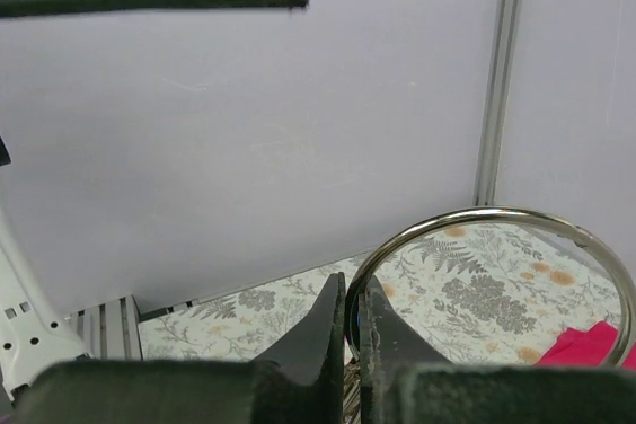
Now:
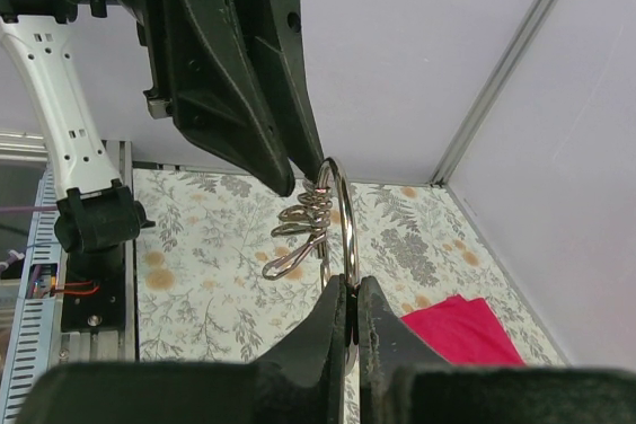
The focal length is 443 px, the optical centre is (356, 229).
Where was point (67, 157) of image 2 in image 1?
[7, 346]
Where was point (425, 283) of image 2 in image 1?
[521, 329]
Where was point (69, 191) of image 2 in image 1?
[15, 391]
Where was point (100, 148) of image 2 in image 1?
[55, 319]
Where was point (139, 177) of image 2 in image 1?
[146, 331]
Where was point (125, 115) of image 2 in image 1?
[114, 269]
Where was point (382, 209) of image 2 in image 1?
[433, 261]
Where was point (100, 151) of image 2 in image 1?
[55, 324]
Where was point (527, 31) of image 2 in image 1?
[508, 7]
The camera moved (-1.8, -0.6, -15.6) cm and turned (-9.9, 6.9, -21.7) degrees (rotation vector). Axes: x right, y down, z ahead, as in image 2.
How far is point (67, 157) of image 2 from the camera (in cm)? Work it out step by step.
Same point in image 1: (7, 346)
Lens distortion: small
With the camera's turn undone = (7, 346) rotated by (9.9, -6.9, 21.7) degrees = (-93, 116)
Disparity in x = -93 − 67 = -160 px
Pixels from centre = -93 − 356 = -449 px
Depth = (focal length × move right − pixels from centre × move ahead) ÷ disparity = (443 × (-1.8) − (-449) × (-15.6)) ÷ (-160) = (-797.4 − 7004.4) ÷ (-160) = -7801.8 ÷ (-160) = 48.8 cm
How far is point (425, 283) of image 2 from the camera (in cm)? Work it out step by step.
Same point in image 1: (521, 329)
Lens distortion: small
With the camera's turn undone = (521, 329) rotated by (9.9, -6.9, 21.7) degrees = (428, 291)
Disparity in y = 291 − 283 = 8 px, too small to triangulate
Depth by eye ≈ 83.0 cm
